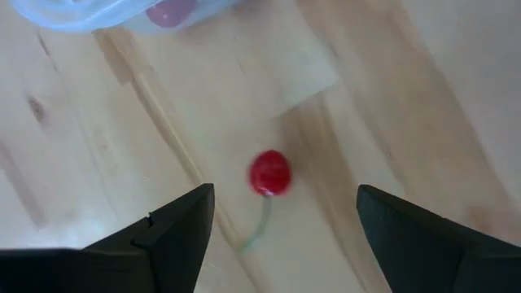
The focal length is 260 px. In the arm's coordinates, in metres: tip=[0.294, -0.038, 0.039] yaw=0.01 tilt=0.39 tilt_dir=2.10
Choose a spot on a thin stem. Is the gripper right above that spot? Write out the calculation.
Thin stem: at (265, 215)
Going straight down, the gripper lands at: (294, 183)
Offset right in the picture: about -0.016 m
Offset up in the picture: about -0.018 m
Picture right, in the arm's axes = (cos(yaw), sin(yaw)) = (cos(0.01), sin(0.01)) = (1.000, 0.010)
Picture up, in the arm's axes = (-sin(yaw), cos(yaw)) = (-0.010, 1.000)
Move = offset right * picture right + offset up * picture up = -0.016 * (1.000, 0.010) + (-0.018) * (-0.010, 1.000) = (-0.016, -0.018) m
Goal = tip + move = (0.294, -0.038) + (-0.016, -0.018) = (0.278, -0.056) m
Distance to move = sqrt((-0.016)^2 + (-0.018)^2) = 0.024 m
Lined up (within 0.02 m)? 0.024 >= 0.02, so no
